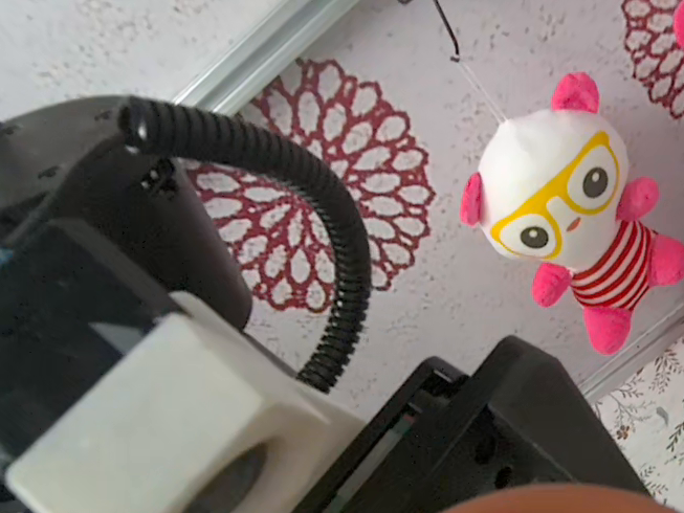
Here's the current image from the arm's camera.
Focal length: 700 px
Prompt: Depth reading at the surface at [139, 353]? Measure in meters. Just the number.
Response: 0.112

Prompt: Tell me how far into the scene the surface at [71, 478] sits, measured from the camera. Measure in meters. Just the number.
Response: 0.107

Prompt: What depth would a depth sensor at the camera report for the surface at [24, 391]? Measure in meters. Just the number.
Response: 0.114

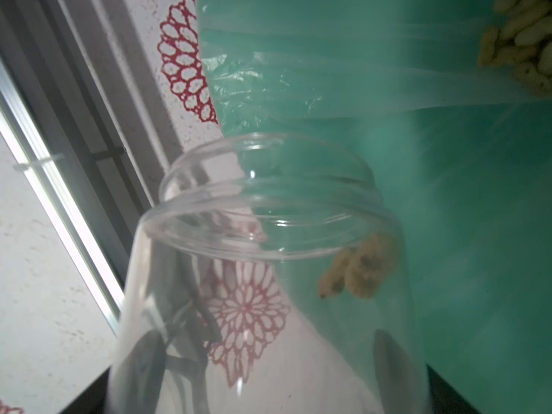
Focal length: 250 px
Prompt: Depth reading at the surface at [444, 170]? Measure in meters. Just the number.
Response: 0.185

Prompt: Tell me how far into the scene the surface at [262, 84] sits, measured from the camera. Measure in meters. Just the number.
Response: 0.146

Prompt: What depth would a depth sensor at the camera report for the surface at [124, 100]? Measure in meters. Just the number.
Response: 0.309

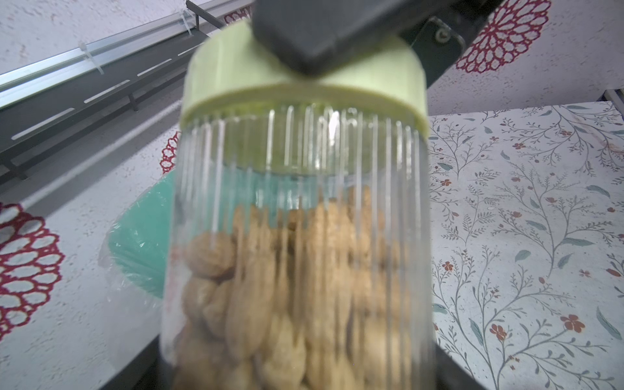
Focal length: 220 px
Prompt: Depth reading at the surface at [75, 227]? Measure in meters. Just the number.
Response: 0.356

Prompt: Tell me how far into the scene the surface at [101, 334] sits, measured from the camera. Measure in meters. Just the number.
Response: 0.393

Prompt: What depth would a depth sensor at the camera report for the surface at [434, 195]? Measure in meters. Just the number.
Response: 0.441

